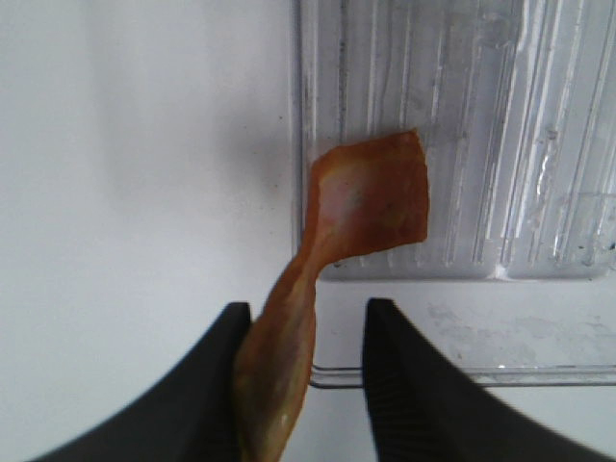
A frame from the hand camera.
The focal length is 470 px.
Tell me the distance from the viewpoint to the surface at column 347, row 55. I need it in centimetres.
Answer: 15.7cm.
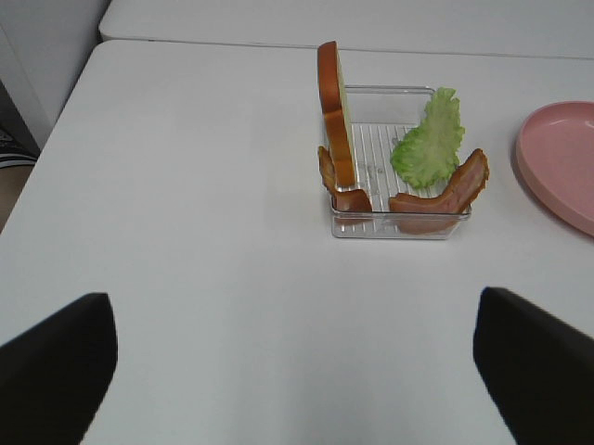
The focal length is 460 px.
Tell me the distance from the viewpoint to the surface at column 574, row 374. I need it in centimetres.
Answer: 8.3cm.
